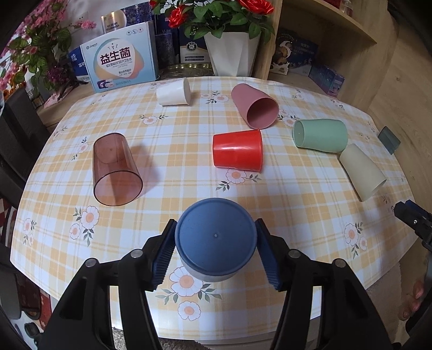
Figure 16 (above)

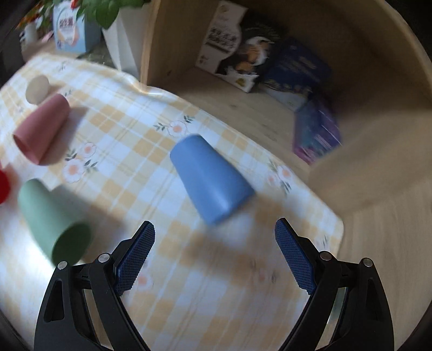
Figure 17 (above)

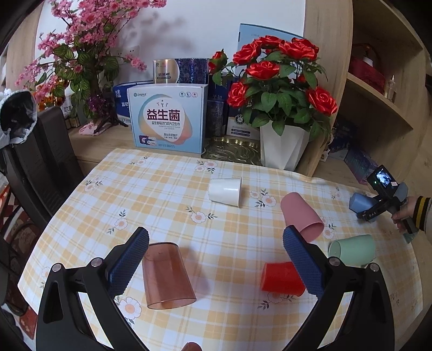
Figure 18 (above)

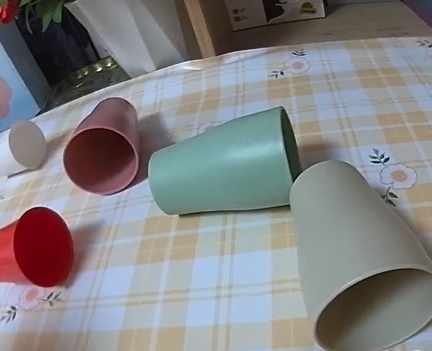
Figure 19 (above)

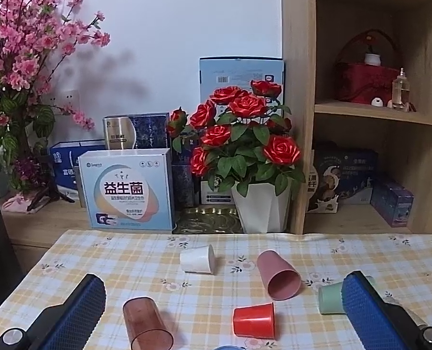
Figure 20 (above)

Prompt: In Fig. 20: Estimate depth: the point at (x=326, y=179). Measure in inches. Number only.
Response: 36.6

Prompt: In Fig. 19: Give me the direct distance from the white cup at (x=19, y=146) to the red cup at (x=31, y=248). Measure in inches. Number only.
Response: 8.3

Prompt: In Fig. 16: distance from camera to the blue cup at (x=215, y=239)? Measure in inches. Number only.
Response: 4.0

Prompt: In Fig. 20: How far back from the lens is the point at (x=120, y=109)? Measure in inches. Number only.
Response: 42.3

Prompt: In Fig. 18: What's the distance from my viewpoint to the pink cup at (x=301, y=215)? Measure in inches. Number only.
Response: 11.5

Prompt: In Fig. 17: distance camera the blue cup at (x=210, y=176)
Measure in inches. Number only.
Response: 7.4

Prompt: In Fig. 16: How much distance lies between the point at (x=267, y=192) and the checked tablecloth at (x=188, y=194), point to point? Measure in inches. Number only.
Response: 4.6

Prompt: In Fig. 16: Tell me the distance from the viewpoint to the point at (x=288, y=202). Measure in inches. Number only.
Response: 9.2

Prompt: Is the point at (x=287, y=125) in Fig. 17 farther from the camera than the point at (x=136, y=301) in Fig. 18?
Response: yes

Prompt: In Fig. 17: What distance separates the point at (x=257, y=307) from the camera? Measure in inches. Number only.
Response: 7.7

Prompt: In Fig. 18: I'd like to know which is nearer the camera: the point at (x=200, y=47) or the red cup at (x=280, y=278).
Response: red cup at (x=280, y=278)

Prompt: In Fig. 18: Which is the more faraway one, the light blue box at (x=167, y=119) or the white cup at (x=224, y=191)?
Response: light blue box

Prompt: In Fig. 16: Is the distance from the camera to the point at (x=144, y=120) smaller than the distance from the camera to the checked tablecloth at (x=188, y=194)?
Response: no

